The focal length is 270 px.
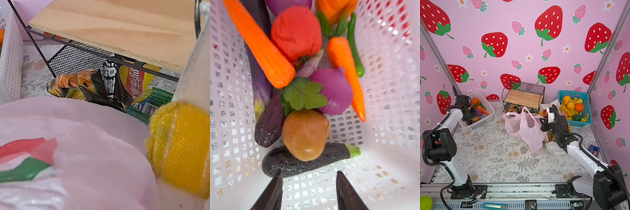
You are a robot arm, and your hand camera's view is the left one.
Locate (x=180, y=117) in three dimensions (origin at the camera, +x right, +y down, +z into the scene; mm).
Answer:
(35, 5, 126)

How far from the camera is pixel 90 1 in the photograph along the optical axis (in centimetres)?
35.1

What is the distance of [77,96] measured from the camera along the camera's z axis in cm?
38.7

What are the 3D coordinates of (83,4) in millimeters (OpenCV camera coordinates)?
(-28, -124, 355)

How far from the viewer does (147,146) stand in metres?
0.126

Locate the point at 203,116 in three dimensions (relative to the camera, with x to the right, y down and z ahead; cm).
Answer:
(4.8, 0.5, 13.2)

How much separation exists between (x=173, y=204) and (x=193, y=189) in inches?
0.49

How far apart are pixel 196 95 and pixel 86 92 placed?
0.229 metres

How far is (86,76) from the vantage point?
363mm

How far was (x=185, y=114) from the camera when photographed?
0.417ft

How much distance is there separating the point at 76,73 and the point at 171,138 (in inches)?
10.84

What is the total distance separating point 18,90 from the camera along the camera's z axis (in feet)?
1.832

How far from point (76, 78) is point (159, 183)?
269 millimetres

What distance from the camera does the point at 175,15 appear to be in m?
0.260

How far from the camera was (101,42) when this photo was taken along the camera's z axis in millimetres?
283

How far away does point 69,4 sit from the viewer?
1.219 feet
